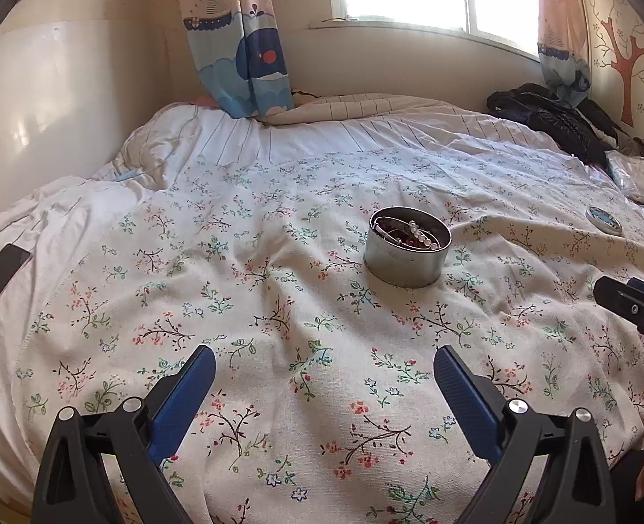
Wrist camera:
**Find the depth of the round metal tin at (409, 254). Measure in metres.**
0.265 metres.

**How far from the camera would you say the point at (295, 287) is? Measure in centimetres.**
27.6 centimetres.

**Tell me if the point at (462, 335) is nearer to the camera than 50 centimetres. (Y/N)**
Y.

